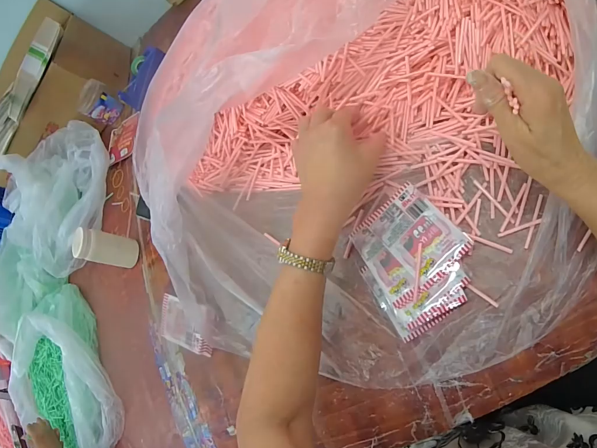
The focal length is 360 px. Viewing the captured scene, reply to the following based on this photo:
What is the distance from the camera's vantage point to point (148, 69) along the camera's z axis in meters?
0.744

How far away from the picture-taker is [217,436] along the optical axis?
0.469 meters

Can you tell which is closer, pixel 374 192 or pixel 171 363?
pixel 374 192

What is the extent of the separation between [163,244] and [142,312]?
27.5cm

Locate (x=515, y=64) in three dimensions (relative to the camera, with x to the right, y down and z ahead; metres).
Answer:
(0.146, -0.118, 0.202)

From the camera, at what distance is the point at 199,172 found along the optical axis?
562mm

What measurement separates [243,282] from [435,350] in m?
0.260

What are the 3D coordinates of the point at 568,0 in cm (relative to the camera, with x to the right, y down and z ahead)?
(25.5, -24.3, 23.6)

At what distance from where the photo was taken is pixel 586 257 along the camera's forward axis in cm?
26.7

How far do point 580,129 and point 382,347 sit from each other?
31.2cm

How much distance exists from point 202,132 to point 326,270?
0.748 feet

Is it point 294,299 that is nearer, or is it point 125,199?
point 294,299

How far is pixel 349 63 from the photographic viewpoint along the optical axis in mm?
424

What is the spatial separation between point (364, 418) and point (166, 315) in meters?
0.348

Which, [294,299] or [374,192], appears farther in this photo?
[374,192]

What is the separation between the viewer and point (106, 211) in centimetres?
77.6

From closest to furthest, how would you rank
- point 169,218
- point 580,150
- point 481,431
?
point 580,150 < point 481,431 < point 169,218

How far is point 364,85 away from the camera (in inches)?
16.59

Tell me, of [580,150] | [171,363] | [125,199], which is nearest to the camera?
[580,150]

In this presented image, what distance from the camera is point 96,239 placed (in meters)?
0.581

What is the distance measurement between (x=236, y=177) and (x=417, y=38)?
314 millimetres

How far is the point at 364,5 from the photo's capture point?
0.333 metres

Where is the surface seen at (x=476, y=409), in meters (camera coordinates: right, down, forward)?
(0.173, 0.189, 0.295)
